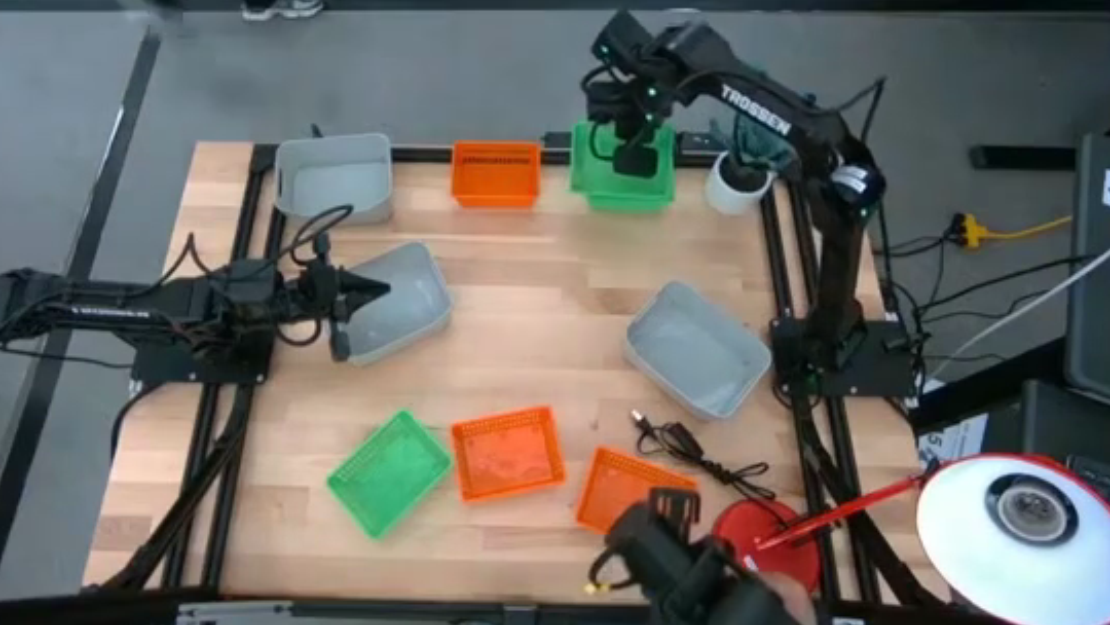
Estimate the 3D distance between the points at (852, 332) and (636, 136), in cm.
41.2
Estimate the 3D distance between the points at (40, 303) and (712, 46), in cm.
86.4
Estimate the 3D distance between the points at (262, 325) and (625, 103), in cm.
58.0
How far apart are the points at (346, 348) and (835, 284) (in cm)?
64.8
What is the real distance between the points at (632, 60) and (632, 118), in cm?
11.8
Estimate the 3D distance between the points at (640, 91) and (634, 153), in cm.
9.2
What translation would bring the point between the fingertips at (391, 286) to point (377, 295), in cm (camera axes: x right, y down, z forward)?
-1.7, 1.1, -2.0
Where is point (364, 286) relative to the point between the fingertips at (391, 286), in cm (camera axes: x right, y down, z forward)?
-3.6, -0.1, -1.6
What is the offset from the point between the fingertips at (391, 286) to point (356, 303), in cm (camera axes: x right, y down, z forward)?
-4.1, 2.2, -4.2
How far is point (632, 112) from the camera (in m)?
0.897
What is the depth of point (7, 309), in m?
0.827
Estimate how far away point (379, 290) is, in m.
0.945
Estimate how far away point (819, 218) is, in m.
0.755
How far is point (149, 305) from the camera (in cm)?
83.7
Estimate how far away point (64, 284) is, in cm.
81.3
